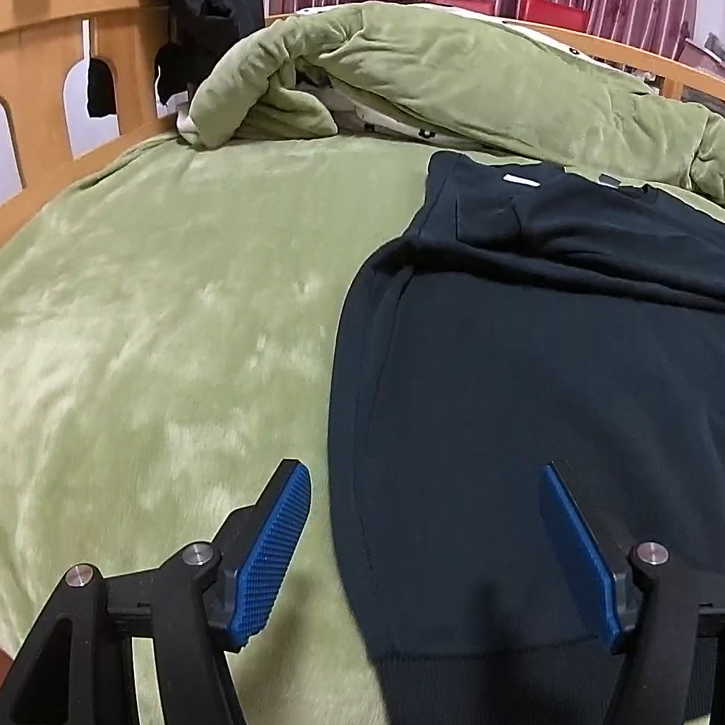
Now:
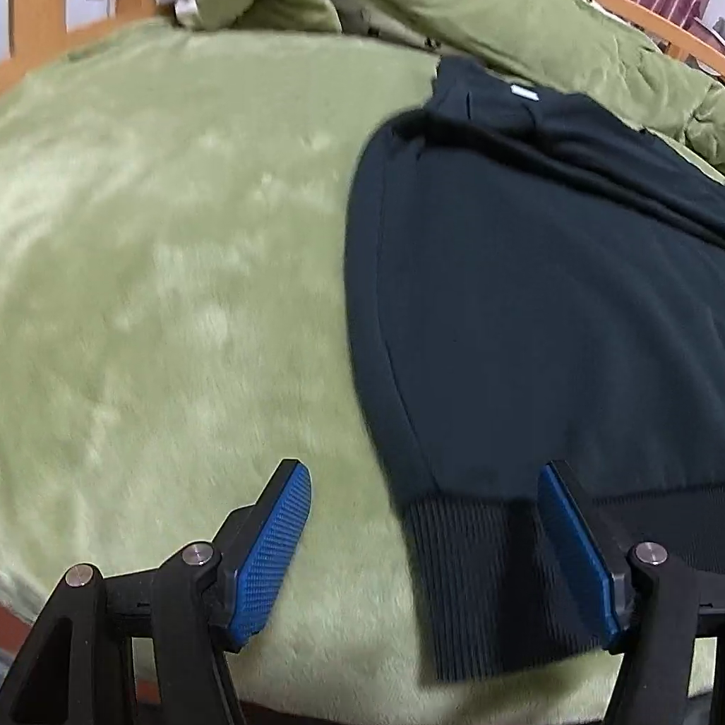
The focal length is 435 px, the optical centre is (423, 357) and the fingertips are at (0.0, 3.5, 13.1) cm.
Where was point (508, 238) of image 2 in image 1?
[487, 379]
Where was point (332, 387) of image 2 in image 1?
[316, 559]
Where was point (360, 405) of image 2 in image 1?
[339, 575]
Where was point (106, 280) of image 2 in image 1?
[128, 461]
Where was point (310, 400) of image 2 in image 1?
[299, 571]
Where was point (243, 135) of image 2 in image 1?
[239, 286]
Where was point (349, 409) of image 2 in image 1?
[330, 578]
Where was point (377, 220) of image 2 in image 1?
[356, 386]
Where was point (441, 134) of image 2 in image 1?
[426, 261]
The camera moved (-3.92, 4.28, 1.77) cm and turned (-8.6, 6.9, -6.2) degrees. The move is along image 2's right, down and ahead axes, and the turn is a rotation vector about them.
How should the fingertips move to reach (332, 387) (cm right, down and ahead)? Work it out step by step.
Same point in image 1: (316, 559)
Lens distortion: too large to triangulate
Depth ≈ 14.7 cm
Right of the camera = (x − centre x) × depth ÷ focal length = (332 − 423) × 14.7 ÷ 435 = -3.1 cm
Down from the camera = (y − centre y) × depth ÷ focal length = (387 − 357) × 14.7 ÷ 435 = 1.0 cm
From the fingertips = (right, down, depth) − fingertips = (-3.1, 1.0, 14.7) − (0.0, 3.5, 13.1) = (-3.1, -2.5, 1.6) cm
If I closed now, would that point be between the fingertips? no
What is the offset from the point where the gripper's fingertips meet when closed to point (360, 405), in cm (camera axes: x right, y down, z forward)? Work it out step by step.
Same point in image 1: (339, 575)
Lens distortion: too large to triangulate
Depth ≈ 14.6 cm
Right of the camera = (x − centre x) × depth ÷ focal length = (360 − 423) × 14.6 ÷ 435 = -2.1 cm
Down from the camera = (y − centre y) × depth ÷ focal length = (405 − 357) × 14.6 ÷ 435 = 1.6 cm
From the fingertips = (right, down, depth) − fingertips = (-2.1, 1.6, 14.6) − (0.0, 3.5, 13.1) = (-2.1, -1.9, 1.5) cm
If I closed now, would that point be between the fingertips? no
